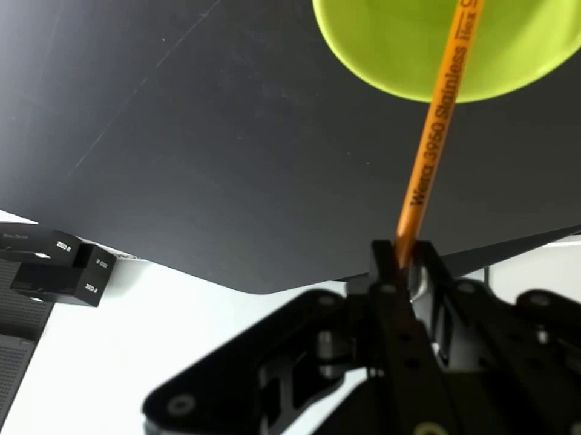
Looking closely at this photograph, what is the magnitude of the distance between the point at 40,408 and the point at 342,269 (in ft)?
3.408

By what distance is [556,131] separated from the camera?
31.2 centimetres

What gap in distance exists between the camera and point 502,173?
37.2 centimetres

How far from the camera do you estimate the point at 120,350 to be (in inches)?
49.66

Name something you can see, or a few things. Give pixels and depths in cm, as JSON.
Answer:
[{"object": "orange stick", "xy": [437, 124], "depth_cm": 14.0}]

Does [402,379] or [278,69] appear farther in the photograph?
[278,69]

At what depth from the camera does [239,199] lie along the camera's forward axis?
1.722 feet

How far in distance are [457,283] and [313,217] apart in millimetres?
405

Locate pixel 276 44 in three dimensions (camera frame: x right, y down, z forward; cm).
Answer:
(-0.9, -11.4, 29.3)

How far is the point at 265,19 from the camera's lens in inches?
10.88

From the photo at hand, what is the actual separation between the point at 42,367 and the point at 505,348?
4.813ft

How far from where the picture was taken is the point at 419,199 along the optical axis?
0.154 m

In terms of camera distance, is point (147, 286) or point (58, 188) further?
point (147, 286)

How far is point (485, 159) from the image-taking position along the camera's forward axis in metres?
0.359

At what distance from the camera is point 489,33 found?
0.530 ft

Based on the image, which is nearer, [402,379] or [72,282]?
[402,379]

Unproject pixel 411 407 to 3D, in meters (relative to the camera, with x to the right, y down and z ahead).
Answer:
(0.020, 0.032, 0.073)

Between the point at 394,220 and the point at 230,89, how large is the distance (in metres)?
0.244
